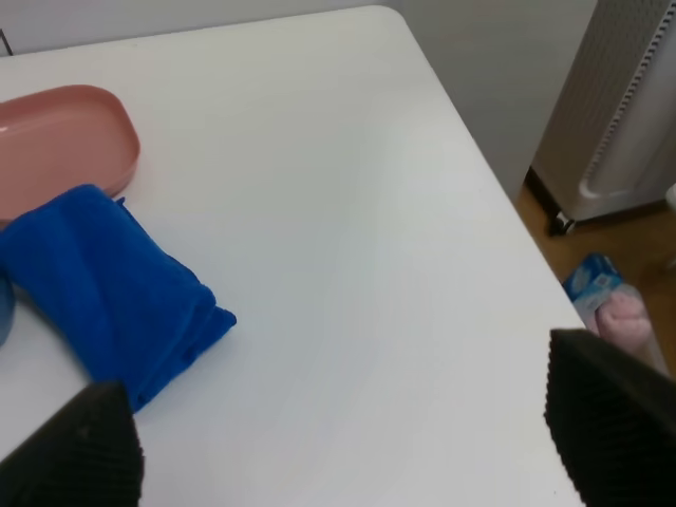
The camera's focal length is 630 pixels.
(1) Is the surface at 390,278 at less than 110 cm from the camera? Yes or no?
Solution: Yes.
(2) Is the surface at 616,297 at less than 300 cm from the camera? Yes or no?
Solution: Yes.
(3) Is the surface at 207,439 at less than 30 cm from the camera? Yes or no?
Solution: No.
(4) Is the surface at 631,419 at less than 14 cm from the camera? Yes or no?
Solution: Yes.
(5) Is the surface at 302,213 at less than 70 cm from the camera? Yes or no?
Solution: Yes.
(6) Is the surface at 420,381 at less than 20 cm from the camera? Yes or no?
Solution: No.
